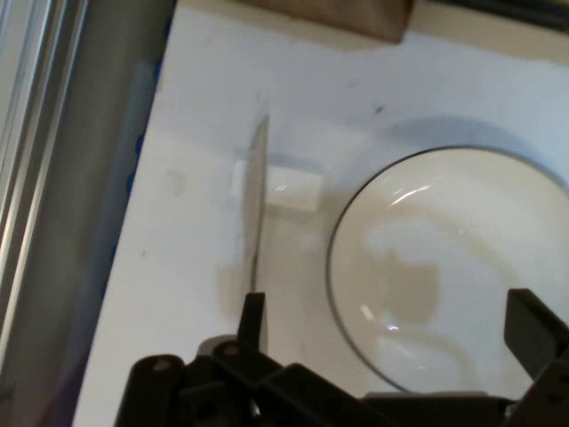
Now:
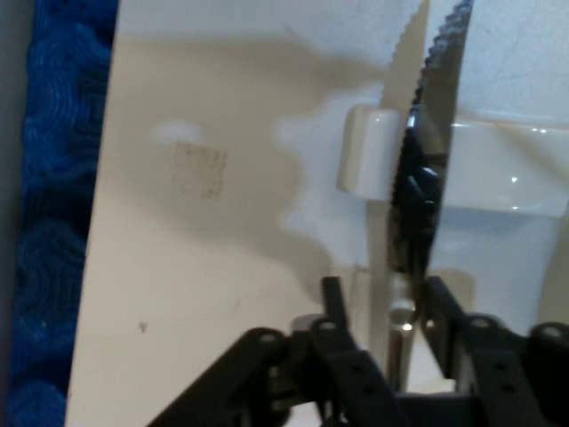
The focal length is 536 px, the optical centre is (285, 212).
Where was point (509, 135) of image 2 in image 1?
[300, 175]
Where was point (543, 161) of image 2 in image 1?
[314, 187]
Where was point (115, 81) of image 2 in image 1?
[145, 143]
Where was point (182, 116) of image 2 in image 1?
[170, 158]
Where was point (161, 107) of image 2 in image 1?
[162, 154]
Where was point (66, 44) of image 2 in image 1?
hidden
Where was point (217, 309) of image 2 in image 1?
[175, 249]
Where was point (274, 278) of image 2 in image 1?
[201, 237]
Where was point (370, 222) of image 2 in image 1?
[244, 213]
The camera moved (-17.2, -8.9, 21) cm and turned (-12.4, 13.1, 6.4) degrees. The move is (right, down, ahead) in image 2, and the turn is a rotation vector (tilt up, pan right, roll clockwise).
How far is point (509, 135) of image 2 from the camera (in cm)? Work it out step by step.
In image 1: (300, 175)
Lens distortion: small
With the camera's turn undone = (300, 175) rotated by (12.4, -13.1, -6.4) degrees = (162, 58)
Disparity in x = 162 - 509 = -347 px
Pixels from centre = 162 - 285 = -123 px
Depth = (focal length × move right - pixels from centre × move ahead) / disparity = (536 × (-17.2) - (-123) × 21) / (-347) = (-9219.2 - (-2583)) / (-347) = -6636.2 / (-347) = 19.1 cm
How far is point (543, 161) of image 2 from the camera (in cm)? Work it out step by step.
In image 1: (314, 187)
Lens distortion: small
With the camera's turn undone = (314, 187) rotated by (12.4, -13.1, -6.4) degrees = (179, 70)
Disparity in x = 179 - 543 = -364 px
Pixels from centre = 179 - 285 = -106 px
Depth = (focal length × move right - pixels from centre × move ahead) / disparity = (536 × (-17.2) - (-106) × 21) / (-364) = (-9219.2 - (-2226)) / (-364) = -6993.2 / (-364) = 19.2 cm
